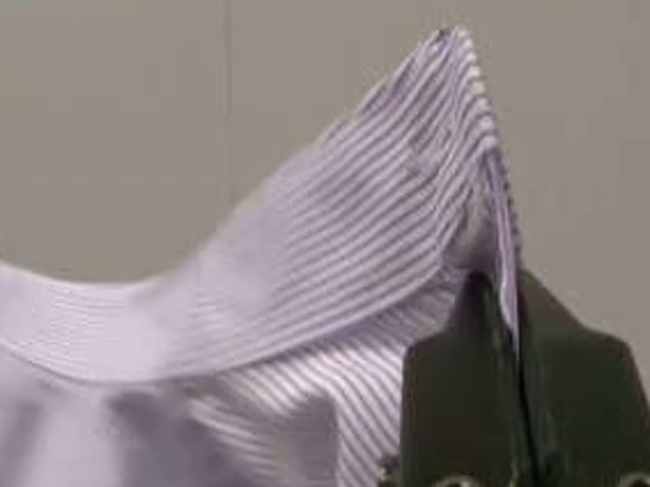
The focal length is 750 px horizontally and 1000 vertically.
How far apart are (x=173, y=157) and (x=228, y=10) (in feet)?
0.351

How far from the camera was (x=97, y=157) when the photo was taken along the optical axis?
703mm

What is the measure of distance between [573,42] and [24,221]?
52.8 cm

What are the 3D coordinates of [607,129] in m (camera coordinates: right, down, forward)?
(0.190, -0.058, 0.485)

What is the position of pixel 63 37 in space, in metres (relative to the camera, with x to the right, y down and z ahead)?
(-0.226, -0.134, 0.706)

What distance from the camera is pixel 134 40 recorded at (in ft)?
2.193

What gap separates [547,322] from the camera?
0.402 feet

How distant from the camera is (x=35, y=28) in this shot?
0.721 metres

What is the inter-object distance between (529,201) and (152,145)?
33.0cm

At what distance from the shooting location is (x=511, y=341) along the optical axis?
12.5 centimetres

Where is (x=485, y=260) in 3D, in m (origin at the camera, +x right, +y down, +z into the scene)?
(0.031, 0.002, 0.143)

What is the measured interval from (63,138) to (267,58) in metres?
0.224

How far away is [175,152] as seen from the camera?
66.1cm

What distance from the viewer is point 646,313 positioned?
483mm

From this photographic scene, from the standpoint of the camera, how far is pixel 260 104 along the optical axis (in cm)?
61.5

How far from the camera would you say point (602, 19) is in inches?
18.87
